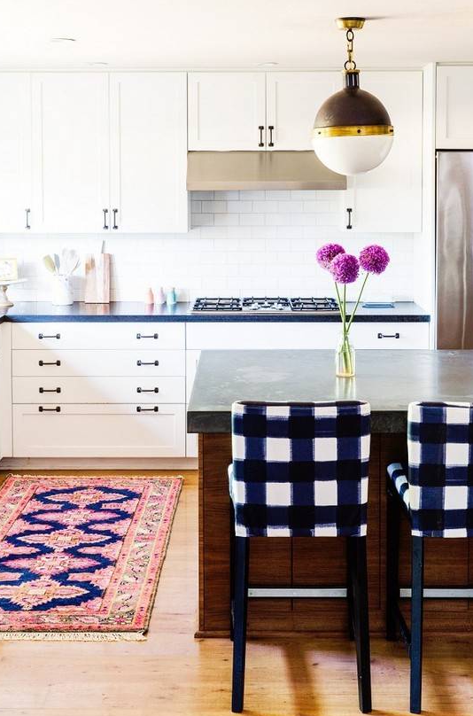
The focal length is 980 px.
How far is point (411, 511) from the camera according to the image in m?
3.03

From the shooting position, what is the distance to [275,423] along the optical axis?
2.96m

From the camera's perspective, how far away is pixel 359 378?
12.4 feet

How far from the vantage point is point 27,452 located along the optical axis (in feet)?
19.0

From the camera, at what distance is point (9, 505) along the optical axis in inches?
200

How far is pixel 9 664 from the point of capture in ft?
11.0

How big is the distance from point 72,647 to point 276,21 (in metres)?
2.82

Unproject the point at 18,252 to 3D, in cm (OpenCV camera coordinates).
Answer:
(-142, -69, 633)

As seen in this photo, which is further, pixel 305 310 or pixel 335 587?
pixel 305 310

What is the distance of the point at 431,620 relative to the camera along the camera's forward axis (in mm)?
3551

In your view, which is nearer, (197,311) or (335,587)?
(335,587)

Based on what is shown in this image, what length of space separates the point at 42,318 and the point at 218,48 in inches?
71.7

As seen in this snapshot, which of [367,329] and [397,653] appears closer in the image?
[397,653]

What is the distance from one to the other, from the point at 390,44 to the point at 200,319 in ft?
6.03

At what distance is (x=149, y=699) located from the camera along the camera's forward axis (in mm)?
3094

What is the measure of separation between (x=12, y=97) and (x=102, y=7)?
190 centimetres

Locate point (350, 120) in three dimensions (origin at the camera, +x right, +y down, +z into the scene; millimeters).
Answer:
(412, -857, 3523)

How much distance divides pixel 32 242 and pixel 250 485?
12.3 ft

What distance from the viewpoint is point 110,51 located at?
525 centimetres

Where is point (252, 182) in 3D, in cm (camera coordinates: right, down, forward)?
(10, -104, 576)

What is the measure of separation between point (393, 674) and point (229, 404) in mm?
1057
